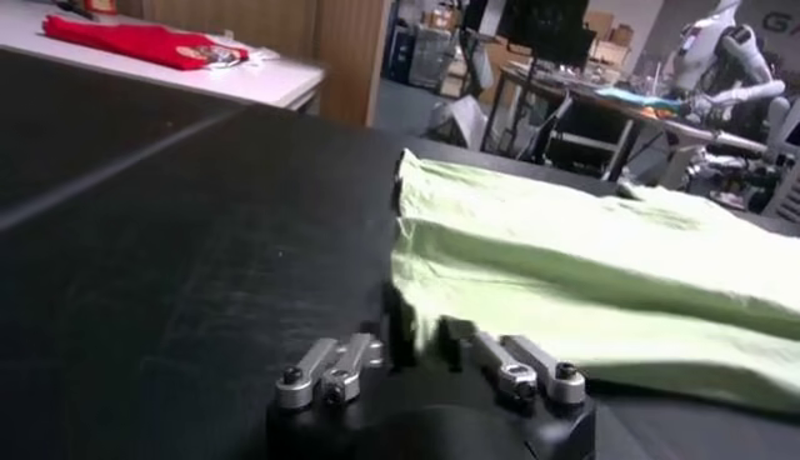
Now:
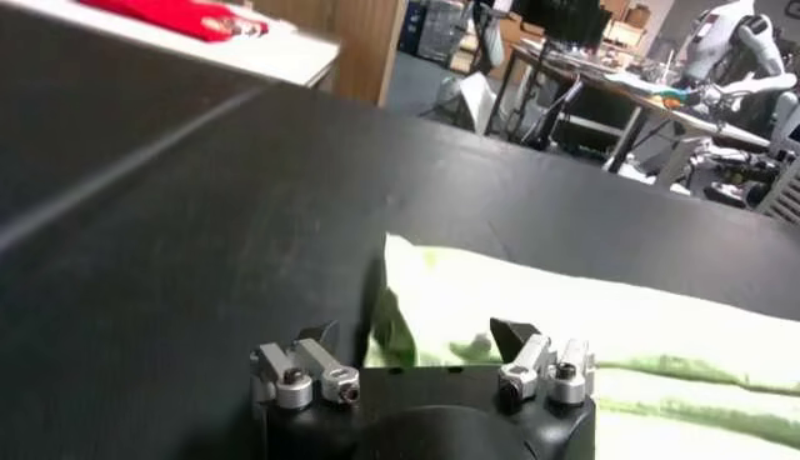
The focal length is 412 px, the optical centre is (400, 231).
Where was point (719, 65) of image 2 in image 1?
[706, 76]
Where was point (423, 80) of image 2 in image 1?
[414, 107]
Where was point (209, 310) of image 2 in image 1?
[126, 366]
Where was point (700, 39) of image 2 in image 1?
[685, 52]
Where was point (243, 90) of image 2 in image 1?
[212, 113]
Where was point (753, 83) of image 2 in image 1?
[742, 91]
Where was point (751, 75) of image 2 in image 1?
[740, 84]
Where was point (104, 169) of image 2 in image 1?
[29, 199]
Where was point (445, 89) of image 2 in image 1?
[437, 114]
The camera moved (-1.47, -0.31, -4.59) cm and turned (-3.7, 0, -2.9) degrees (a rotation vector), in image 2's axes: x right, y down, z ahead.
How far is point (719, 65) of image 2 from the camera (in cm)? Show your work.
Match in image 1: (706, 76)
Lens distortion: small
Corrected for the turn = (706, 76) rotated by (3.7, 0, 2.9) degrees = (722, 61)
Disparity in y = 61 - 65 = -4 px, too small to triangulate
Estimated depth ~ 241.4 cm
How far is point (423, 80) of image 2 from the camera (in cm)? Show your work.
Match in image 1: (414, 107)
Lens distortion: small
Corrected for the turn = (414, 107) rotated by (3.7, 0, 2.9) degrees = (421, 78)
Disparity in x = 421 - 423 = -2 px, too small to triangulate
Estimated depth ~ 479.0 cm
